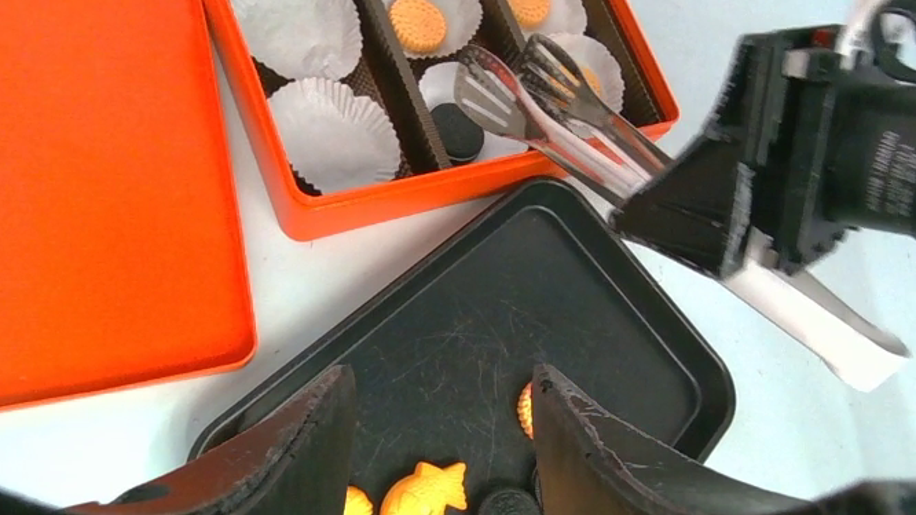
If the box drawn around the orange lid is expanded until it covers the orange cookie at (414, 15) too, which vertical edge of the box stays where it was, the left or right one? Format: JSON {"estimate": "left"}
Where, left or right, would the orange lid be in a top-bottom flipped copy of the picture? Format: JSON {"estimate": "left"}
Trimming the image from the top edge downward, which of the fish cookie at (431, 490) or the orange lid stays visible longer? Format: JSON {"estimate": "the fish cookie"}
